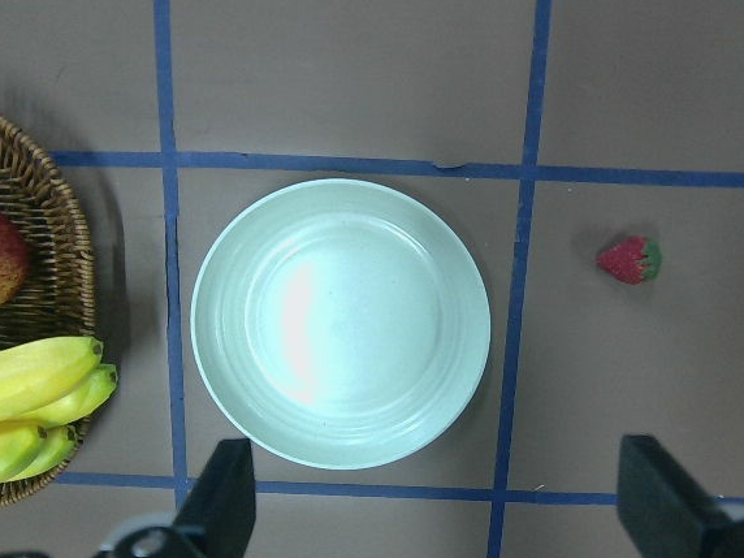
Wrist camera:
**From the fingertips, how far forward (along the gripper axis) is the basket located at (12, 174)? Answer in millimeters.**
251

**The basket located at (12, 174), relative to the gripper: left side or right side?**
left

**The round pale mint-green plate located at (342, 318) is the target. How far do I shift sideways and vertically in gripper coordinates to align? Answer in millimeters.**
51 to the left; 26 down

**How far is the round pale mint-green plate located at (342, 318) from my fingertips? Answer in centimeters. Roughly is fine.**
27

